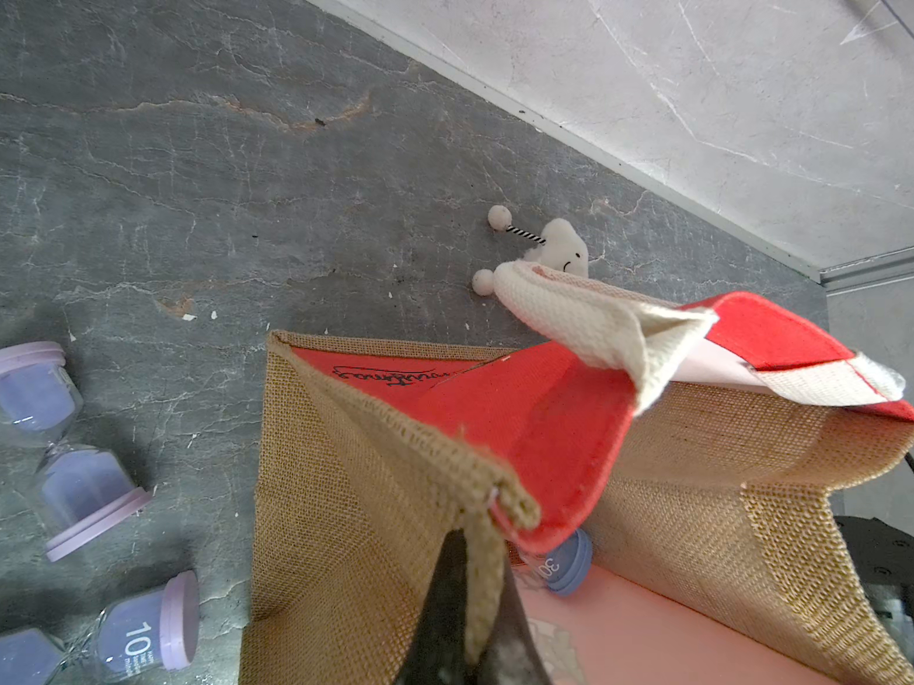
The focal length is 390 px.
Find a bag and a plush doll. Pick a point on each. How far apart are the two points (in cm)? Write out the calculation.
Bag: pixel (713, 545), depth ≈ 17.7 cm
Plush doll: pixel (561, 249), depth ≈ 35.7 cm
Offset in the image plane ≈ 16.5 cm
Depth offset = 35.7 - 17.7 = 18.0 cm
Distance = sqrt(offset in the image plane^2 + depth offset^2) = sqrt(16.5^2 + 18.0^2) = 24.4 cm
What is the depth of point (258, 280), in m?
0.282
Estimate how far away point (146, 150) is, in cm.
26.5
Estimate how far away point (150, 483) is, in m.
0.240
